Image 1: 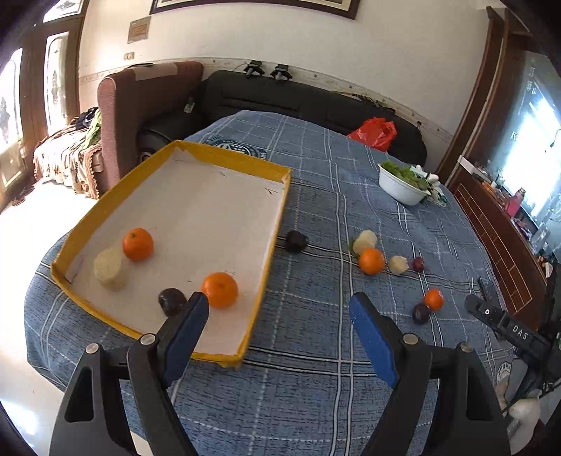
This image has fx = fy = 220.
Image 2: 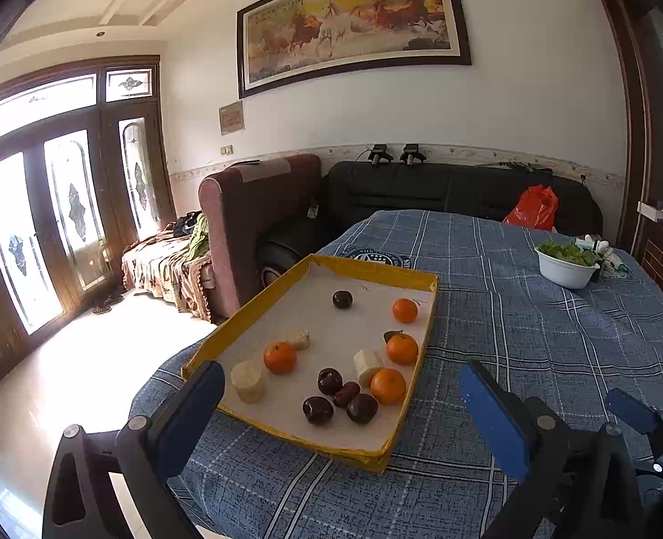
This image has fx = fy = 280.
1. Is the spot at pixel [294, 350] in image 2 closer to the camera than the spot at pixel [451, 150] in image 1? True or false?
true
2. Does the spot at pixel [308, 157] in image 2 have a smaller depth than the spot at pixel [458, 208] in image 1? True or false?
false
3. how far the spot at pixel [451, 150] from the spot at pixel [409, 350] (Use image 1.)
approximately 195.1 centimeters
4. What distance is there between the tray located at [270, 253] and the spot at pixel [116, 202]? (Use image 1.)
approximately 22.9 centimeters
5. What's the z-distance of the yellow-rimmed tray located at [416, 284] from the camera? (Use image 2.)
approximately 43.5 centimeters
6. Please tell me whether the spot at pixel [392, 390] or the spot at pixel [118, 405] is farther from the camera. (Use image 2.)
the spot at pixel [118, 405]
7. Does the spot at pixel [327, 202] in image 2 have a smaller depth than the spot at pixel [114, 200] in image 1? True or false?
false
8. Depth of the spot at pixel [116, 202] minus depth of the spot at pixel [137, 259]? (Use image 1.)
approximately 3.4 centimeters
